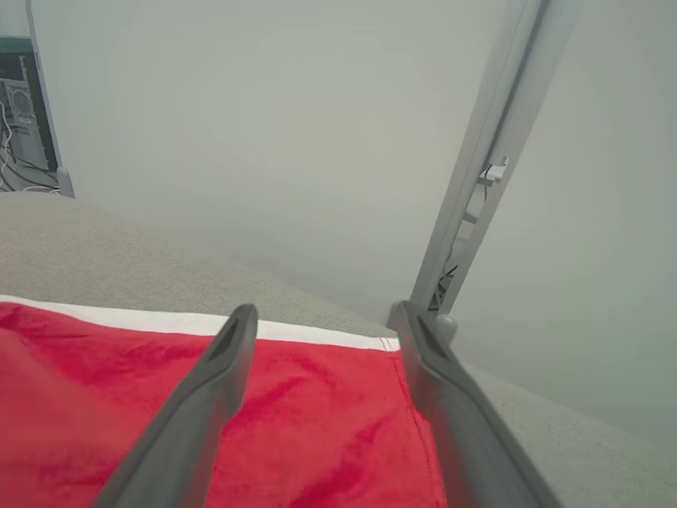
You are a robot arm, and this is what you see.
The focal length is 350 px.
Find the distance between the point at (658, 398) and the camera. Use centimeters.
47.2
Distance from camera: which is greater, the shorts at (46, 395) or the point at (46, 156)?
point at (46, 156)
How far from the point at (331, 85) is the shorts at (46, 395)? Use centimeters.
50.9
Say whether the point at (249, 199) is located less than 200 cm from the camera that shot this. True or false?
True
